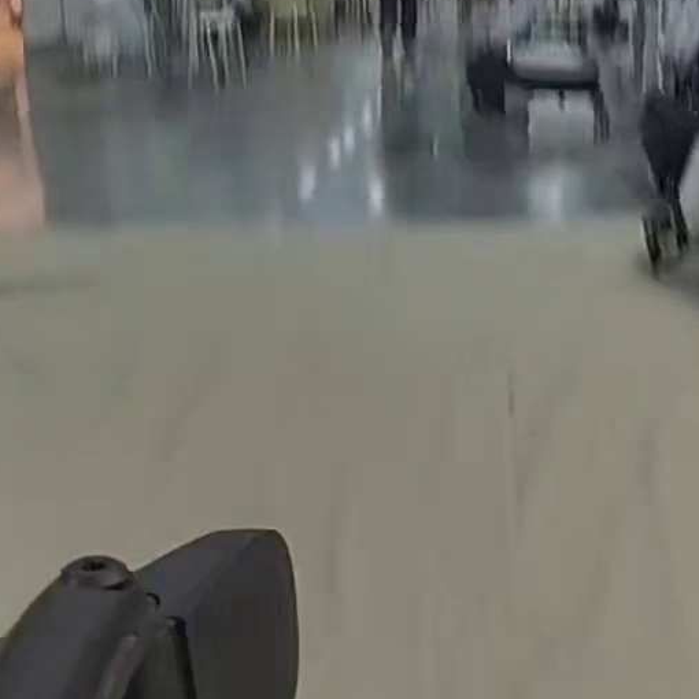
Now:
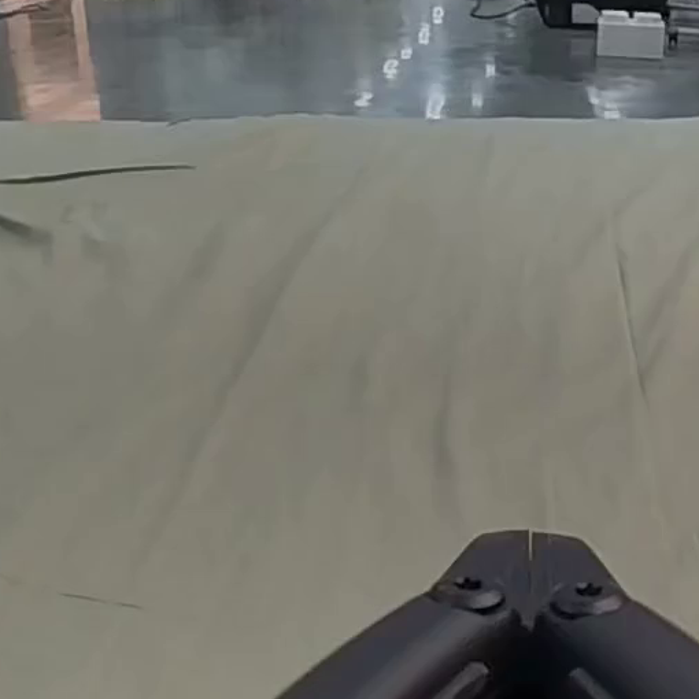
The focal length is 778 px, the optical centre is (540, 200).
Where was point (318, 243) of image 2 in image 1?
[228, 360]
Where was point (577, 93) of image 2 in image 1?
[508, 182]
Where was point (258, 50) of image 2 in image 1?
[199, 135]
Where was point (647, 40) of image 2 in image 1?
[576, 127]
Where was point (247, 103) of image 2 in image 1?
[184, 192]
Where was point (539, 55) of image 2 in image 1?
[472, 142]
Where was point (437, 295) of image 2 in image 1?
[335, 412]
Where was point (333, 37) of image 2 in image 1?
[274, 123]
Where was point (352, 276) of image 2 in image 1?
[258, 393]
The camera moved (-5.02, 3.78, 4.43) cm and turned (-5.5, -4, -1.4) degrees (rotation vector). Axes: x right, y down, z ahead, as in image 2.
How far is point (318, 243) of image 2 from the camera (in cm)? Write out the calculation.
Match in image 1: (228, 360)
Lens distortion: too large to triangulate
Depth: about 65.5 cm
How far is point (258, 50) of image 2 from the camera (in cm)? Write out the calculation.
Match in image 1: (199, 135)
Lens distortion: too large to triangulate
Depth: about 368.8 cm
